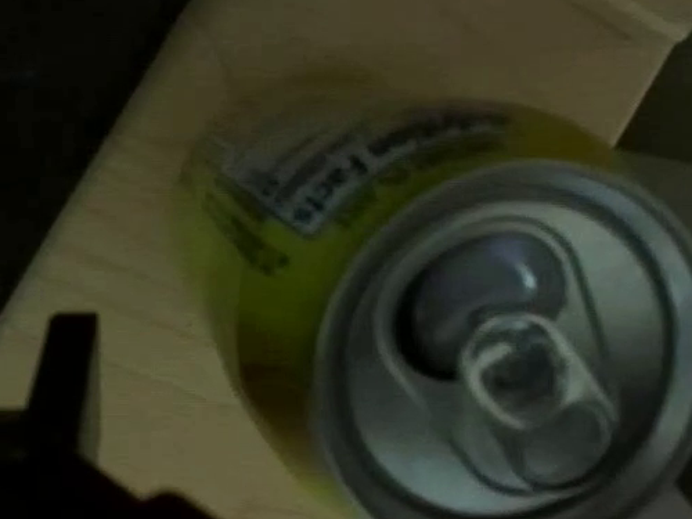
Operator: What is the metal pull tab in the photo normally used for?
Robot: Opening the container
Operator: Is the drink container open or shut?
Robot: Open
Operator: Work out how far point [529, 442] is from the camera's viewpoint. [inches] Reply in plain English.
Robot: The camera is 5.0 in from point [529, 442].
Operator: Order point [337, 306] and point [58, 35] by distance to the camera: which is closest? Reply in plain English.
Robot: Looks like point [337, 306].
Operator: How far from the camera would you say the can located at [278, 288] is (inches)? Reply in plain English.
Robot: 5.3 in.
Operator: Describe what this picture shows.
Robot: A yellow-green drink can with a silver top and a Nutrition Facts label is seen from above on a light wooden surface, with a dark object at the lower left.
Operator: Report the depth value at point [199, 71]. [inches] Reply in plain English.
Robot: Its depth is about 8.9 in.
